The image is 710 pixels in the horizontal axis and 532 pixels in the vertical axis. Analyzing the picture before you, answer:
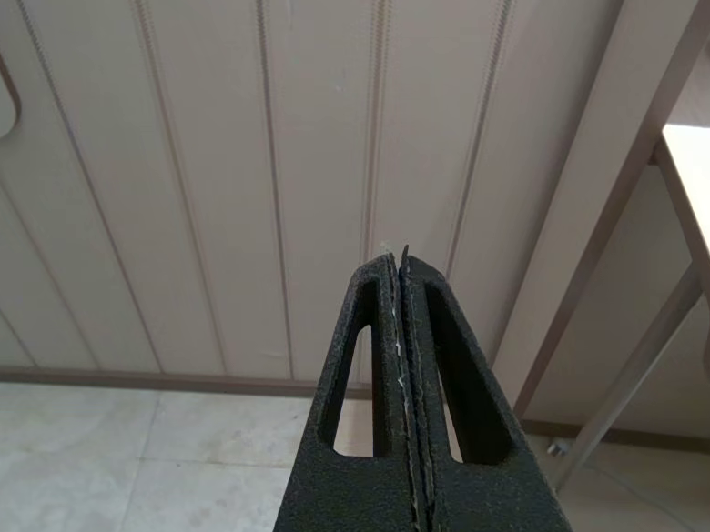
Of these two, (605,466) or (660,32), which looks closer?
(660,32)

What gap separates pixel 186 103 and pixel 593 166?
0.43 m

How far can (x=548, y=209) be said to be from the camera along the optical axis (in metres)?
0.76

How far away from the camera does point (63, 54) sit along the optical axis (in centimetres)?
64.0

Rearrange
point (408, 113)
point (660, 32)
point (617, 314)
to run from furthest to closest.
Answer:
1. point (617, 314)
2. point (408, 113)
3. point (660, 32)

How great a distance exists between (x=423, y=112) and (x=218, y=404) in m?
0.67

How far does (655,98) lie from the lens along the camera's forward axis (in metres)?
0.44

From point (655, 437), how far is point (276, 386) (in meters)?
0.68

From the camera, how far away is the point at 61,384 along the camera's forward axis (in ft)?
3.64

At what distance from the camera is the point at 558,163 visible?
0.71 m

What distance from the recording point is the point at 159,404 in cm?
108.4

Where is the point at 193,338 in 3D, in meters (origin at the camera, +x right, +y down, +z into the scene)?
(-0.277, 0.122, 0.999)

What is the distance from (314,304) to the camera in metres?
0.92

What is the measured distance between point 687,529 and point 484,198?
674 millimetres

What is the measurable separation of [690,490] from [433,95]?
32.36 inches

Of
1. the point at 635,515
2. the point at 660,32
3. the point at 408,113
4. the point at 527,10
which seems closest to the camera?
the point at 660,32

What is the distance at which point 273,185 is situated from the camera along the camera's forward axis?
0.75 metres

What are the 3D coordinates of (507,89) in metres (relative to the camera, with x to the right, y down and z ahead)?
(0.157, -0.186, 0.646)

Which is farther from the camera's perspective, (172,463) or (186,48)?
(172,463)

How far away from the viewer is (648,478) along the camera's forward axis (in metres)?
1.03

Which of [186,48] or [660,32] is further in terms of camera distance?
[186,48]

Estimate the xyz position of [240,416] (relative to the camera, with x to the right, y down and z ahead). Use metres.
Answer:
(-0.212, 0.272, 1.068)

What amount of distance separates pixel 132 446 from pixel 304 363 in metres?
0.34
